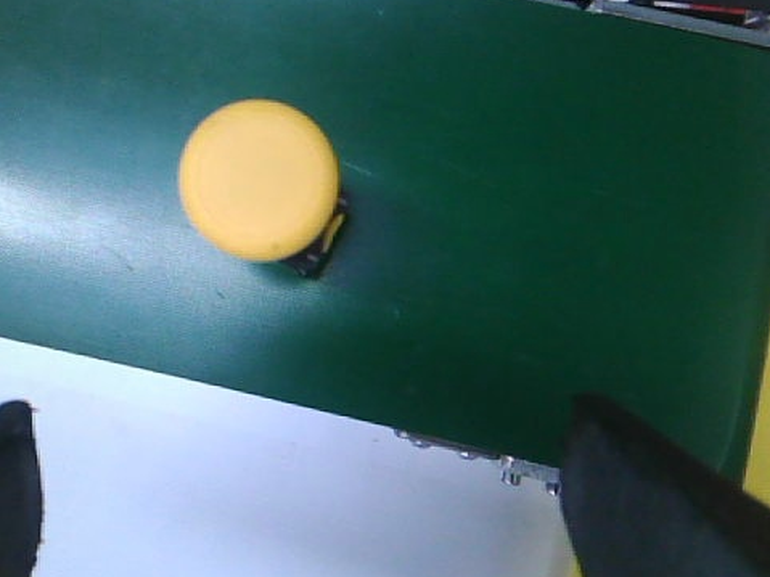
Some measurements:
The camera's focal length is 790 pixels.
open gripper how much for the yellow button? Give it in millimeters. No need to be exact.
Somewhere near 37 mm.
